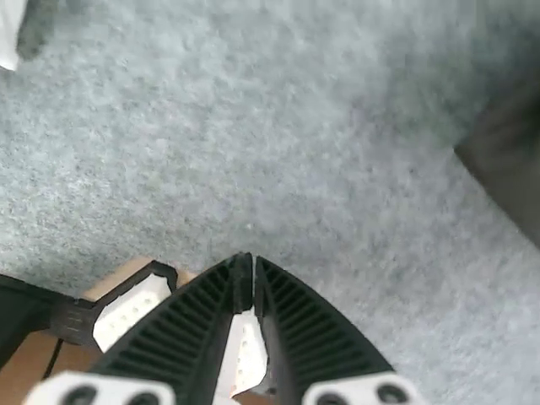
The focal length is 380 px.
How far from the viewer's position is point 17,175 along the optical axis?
199mm

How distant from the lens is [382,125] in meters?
0.172

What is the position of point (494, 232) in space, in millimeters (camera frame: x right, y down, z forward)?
(111, 15, 197)

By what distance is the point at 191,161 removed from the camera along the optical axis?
0.187 m

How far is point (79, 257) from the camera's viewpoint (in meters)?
0.225

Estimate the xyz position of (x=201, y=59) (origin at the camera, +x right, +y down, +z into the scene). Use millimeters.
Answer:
(-33, -61, 162)

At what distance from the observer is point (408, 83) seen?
0.529ft

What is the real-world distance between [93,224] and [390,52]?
0.175 m

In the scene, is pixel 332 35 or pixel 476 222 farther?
pixel 476 222

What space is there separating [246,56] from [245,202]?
0.072m

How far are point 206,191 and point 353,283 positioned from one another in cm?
10.0

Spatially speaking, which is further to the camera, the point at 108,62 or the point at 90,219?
the point at 90,219

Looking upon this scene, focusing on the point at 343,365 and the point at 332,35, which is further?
the point at 332,35

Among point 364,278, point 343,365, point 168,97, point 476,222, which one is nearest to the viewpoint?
point 343,365

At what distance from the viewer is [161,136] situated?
182mm

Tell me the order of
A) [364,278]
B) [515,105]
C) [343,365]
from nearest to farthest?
[343,365] < [515,105] < [364,278]

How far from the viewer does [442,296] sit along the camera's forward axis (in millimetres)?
222

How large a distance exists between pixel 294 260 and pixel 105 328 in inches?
4.78

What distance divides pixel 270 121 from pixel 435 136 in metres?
0.075

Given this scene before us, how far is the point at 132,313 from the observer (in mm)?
221

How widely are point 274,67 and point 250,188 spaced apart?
2.39 inches

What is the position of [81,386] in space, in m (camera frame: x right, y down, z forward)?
(-0.036, 0.034, 0.070)

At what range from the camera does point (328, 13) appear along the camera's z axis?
15.0 centimetres
